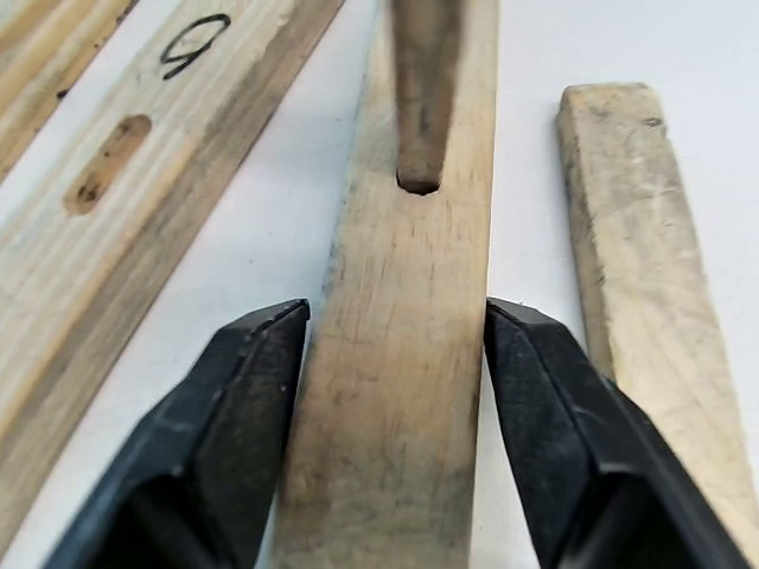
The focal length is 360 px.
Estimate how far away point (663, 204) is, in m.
0.100
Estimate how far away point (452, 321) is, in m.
0.088
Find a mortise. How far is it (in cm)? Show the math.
Pixel: (120, 147)
Opposite edges: (70, 212), (144, 115)
Apparent size = √((144 - 70)² + (212 - 115)²) = 122 px
True size ≈ 4.2 cm
Distance from the camera = focal length · true size / apparent size = 360 · 4.2 / 122 = 12.4 cm
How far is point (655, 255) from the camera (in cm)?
9.5
